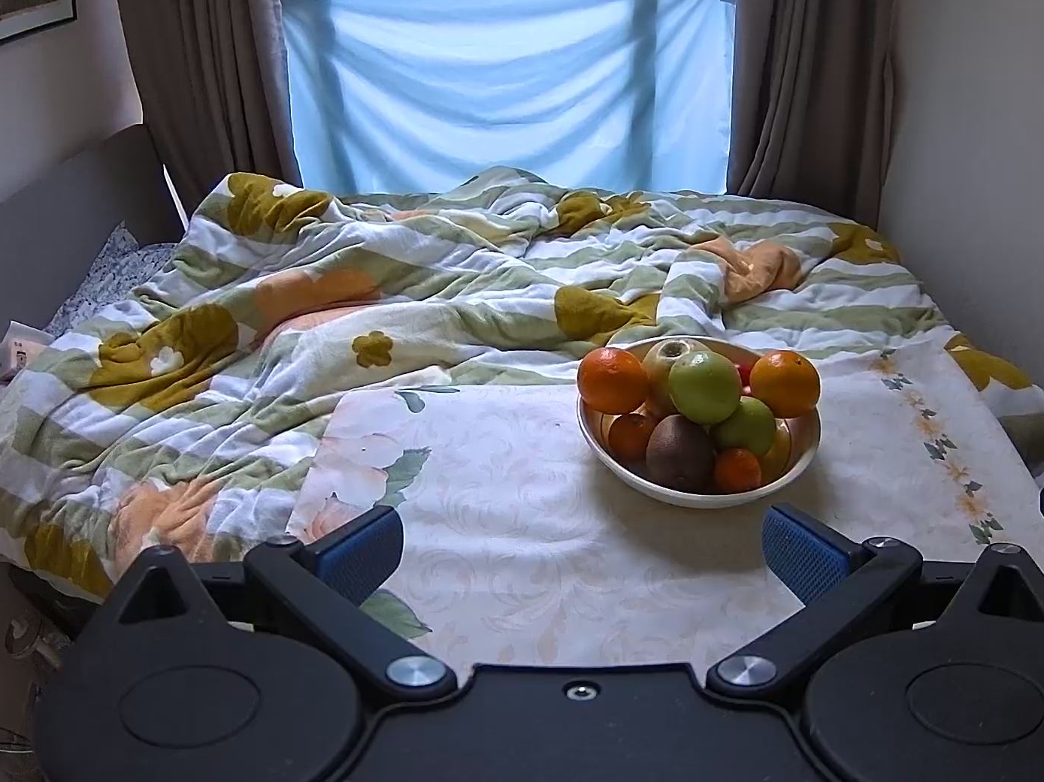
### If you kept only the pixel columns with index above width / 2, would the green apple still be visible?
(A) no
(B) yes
(B) yes

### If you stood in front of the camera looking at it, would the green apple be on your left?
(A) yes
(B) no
(A) yes

